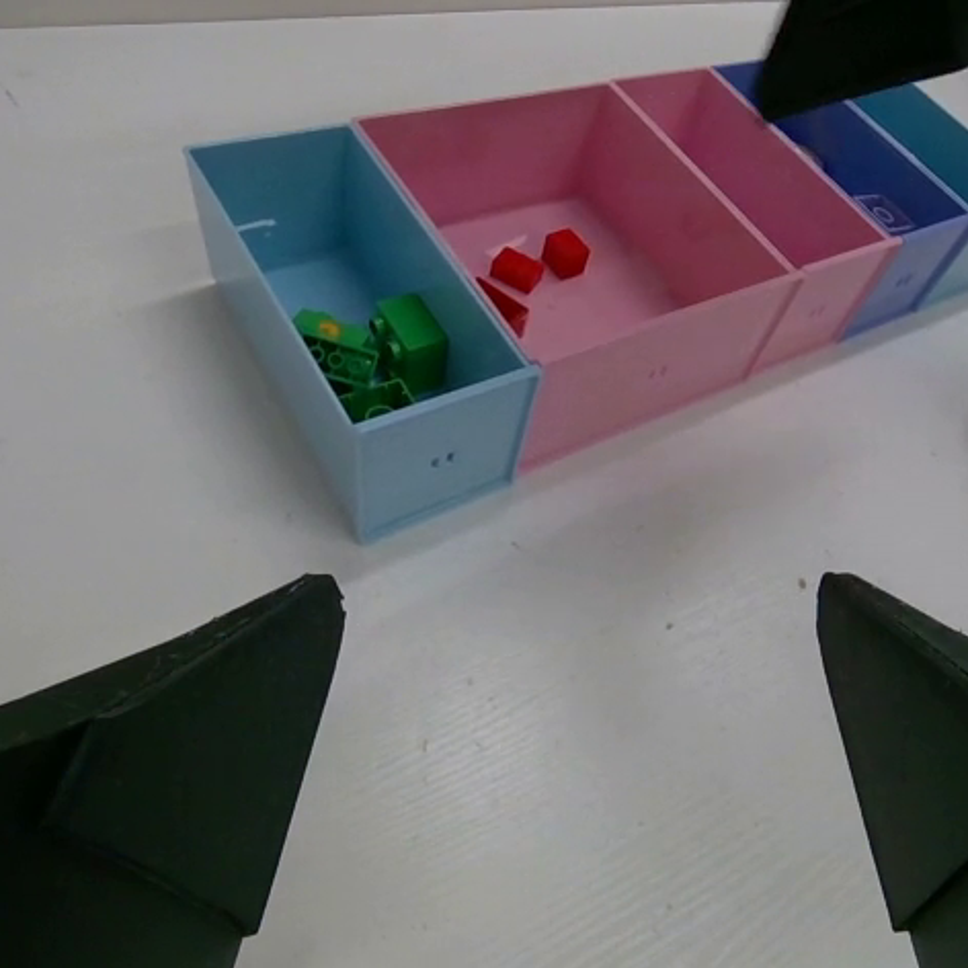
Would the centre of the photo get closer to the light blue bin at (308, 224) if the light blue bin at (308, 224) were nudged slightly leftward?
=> no
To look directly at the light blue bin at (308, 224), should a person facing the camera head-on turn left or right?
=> right
